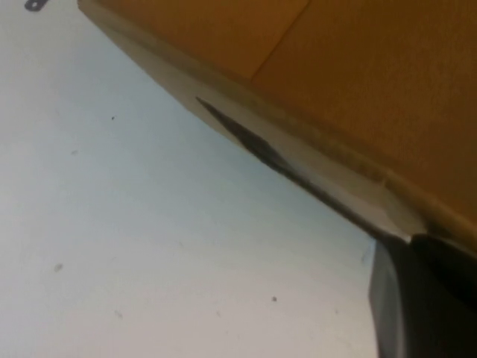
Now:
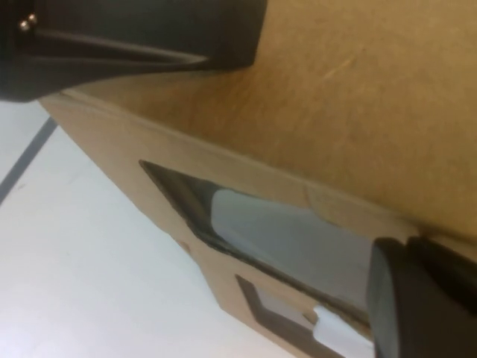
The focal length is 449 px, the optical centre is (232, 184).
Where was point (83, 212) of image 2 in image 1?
out of view
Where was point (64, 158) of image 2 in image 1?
out of view
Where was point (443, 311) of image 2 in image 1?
on the gripper
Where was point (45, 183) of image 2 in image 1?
out of view
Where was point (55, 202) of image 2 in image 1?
out of view
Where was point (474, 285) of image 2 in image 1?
on the gripper
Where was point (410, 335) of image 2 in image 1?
on the gripper
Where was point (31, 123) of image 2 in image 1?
out of view
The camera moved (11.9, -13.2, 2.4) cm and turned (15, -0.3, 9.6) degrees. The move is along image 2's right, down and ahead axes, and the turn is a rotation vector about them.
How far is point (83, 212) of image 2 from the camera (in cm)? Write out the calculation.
Match in image 1: out of view, so can't triangulate
Estimated depth ≈ 56.3 cm
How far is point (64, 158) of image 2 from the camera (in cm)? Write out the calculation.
Match in image 1: out of view, so can't triangulate
Estimated depth ≈ 63.7 cm
